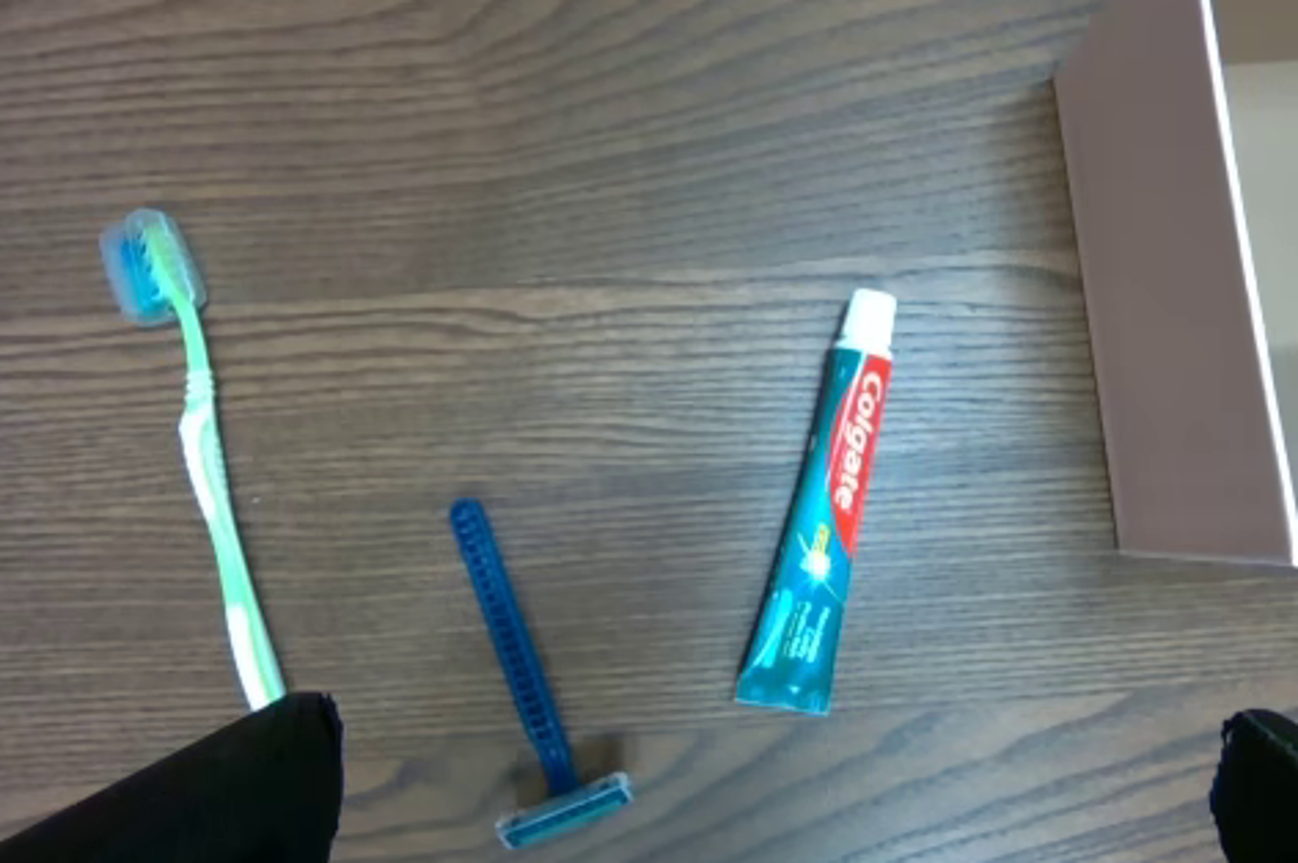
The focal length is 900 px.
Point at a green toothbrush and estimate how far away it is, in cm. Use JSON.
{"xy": [199, 463], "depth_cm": 30.1}
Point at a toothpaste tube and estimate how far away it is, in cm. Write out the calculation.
Location: (826, 545)
Endpoints: (780, 709), (859, 290)
Size in the image = sqrt((859 - 780)^2 + (709 - 290)^2) = 426 px
Actual size: about 14.5 cm
Depth = focal length * actual size / size in the image = 900 * 14.5 / 426 = 30.6 cm
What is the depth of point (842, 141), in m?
0.34
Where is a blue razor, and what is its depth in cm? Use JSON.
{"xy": [523, 682], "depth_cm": 29.7}
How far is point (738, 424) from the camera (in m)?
0.32
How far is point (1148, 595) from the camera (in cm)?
32.1
